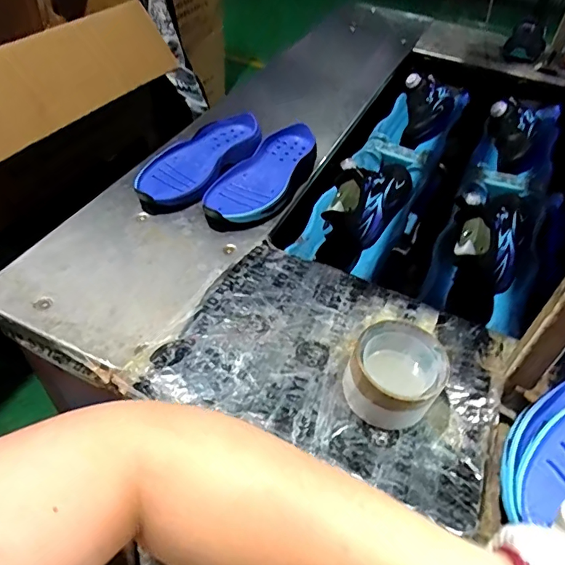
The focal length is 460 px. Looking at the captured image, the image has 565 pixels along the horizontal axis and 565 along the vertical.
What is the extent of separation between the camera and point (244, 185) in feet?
1.98

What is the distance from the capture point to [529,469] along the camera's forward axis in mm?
333

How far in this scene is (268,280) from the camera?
51.2cm

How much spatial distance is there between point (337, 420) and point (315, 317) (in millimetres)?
113

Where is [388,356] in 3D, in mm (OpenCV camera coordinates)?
(97, 67, 424)

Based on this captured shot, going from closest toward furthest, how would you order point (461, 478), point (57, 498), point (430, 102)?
point (57, 498) < point (461, 478) < point (430, 102)

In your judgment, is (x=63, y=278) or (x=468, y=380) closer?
(x=468, y=380)

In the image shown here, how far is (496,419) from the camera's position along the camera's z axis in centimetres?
40.3

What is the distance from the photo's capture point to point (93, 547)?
0.626 feet

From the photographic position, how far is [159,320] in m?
0.47

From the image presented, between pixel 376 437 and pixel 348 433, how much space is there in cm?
2.5

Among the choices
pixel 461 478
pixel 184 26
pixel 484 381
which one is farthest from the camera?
pixel 184 26

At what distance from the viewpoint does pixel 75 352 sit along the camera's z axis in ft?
1.45

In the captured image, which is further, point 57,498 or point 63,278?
point 63,278

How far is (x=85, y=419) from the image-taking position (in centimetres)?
22.2

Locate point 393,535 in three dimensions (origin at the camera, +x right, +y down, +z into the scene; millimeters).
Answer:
(55, 124, 227)

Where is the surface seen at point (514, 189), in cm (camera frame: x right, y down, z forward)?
(36.1, -14.5, 71.8)

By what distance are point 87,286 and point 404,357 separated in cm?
33.3

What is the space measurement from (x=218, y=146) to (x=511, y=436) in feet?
1.66

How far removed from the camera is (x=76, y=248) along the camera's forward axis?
53.4cm

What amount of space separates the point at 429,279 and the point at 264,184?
0.821 ft

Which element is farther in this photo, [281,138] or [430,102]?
[430,102]

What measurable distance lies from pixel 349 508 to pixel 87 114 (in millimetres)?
843
